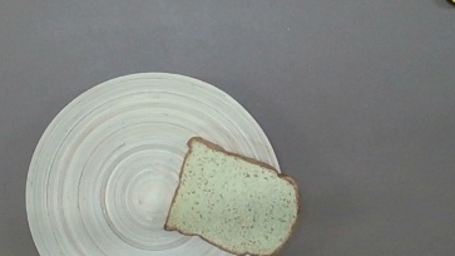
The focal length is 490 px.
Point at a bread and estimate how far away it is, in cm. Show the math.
Position in the image: (232, 201)
Edges: (179, 182), (294, 224)
Size in pixels = √((294 − 179)² + (224 − 182)²) = 122 px
Real size ≈ 13.9 cm
Depth = focal length × real size ÷ size in pixels = 490 × 13.9 ÷ 122 = 55.8 cm
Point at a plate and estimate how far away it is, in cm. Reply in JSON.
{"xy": [107, 160], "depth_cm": 58.8}
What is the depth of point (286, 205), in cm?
53.6
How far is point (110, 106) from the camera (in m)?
0.566
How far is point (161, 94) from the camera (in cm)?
56.1
